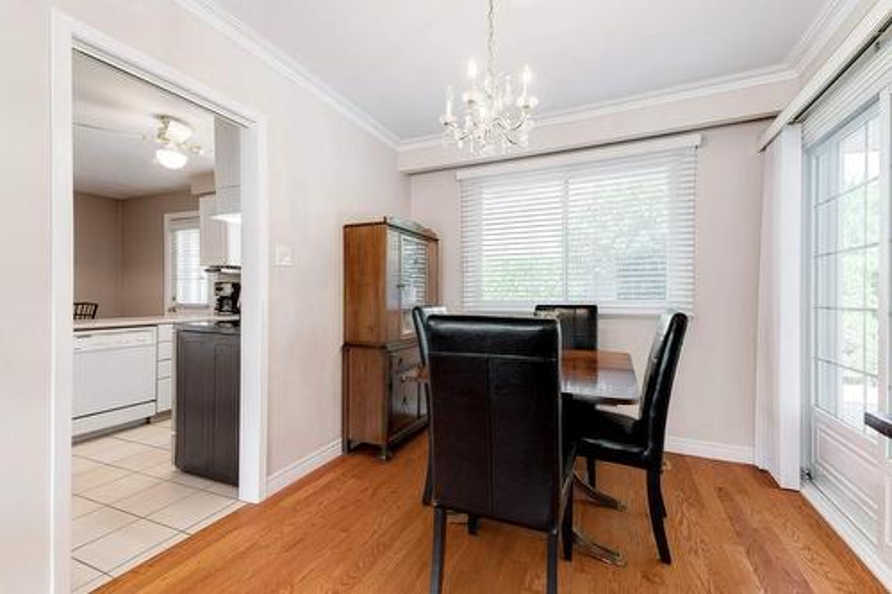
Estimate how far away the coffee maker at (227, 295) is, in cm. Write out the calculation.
Edges: (224, 281), (224, 313)
True size: about 29.4 cm
Size in the image = 313 - 281 = 32 px
Focal length: about 400 px
Distance from the camera = focal length * true size / size in the image = 400 * 29.4 / 32 = 367.5 cm
